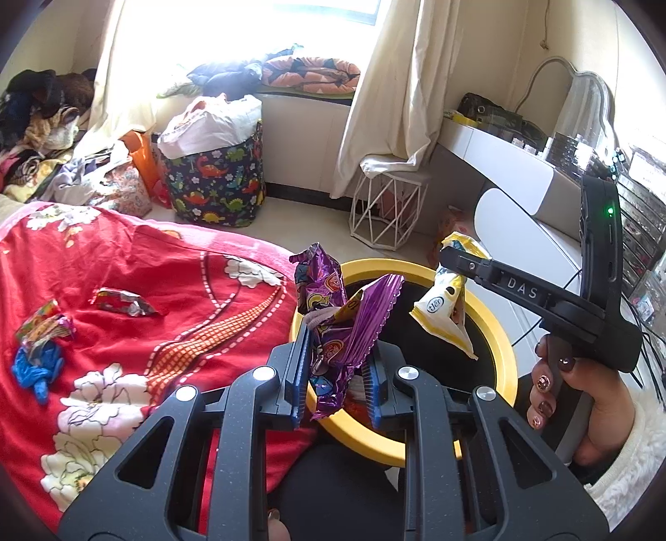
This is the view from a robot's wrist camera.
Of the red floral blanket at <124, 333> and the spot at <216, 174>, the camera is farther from the spot at <216, 174>.
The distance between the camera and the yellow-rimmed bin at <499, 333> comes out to 0.279 metres.
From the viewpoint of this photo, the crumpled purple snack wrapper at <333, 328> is 0.101 metres away.
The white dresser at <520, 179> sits 0.524 metres from the camera.
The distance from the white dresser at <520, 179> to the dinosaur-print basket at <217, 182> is 1.151 metres.
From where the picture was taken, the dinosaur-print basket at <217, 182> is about 1.029 metres away.
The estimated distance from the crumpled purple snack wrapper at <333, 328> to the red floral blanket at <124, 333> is 0.243 metres.
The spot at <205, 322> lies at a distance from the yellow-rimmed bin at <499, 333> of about 0.359 metres.
